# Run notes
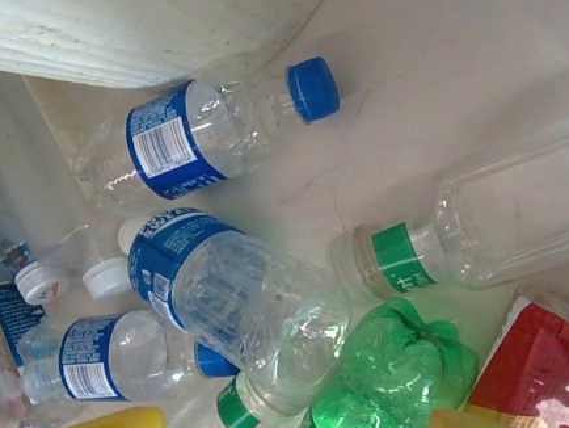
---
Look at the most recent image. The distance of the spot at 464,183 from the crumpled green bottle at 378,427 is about 11.7 cm.
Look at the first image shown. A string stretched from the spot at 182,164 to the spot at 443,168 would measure 13.7 cm.
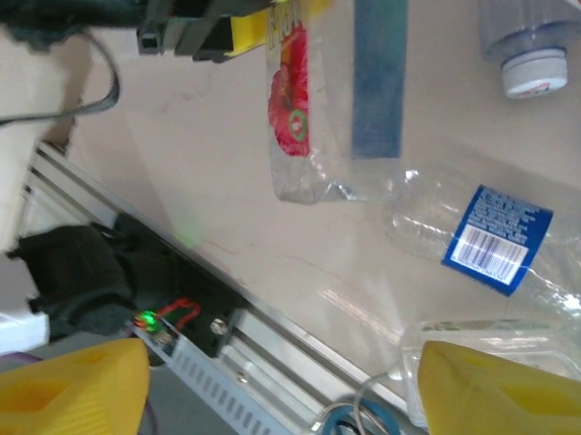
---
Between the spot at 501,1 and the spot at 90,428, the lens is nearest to the spot at 90,428.
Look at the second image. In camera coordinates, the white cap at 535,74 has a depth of 22.9 cm.
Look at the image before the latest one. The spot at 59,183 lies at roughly 39.1 cm from the camera.
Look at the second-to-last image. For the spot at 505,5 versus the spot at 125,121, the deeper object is the spot at 125,121.
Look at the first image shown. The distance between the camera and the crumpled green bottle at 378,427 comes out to 23.0 cm.
